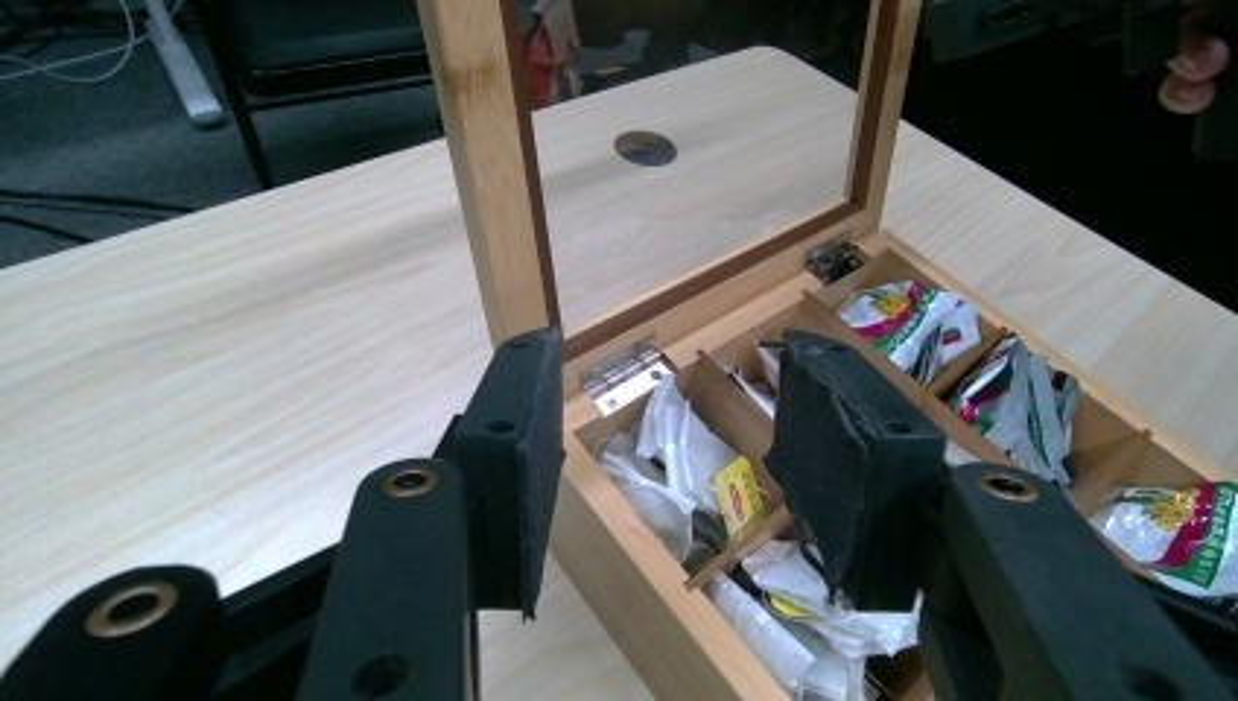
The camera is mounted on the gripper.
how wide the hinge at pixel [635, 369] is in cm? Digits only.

2.0

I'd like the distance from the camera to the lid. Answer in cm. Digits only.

25.3

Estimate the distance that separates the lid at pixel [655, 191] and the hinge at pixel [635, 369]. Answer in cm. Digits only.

7.2

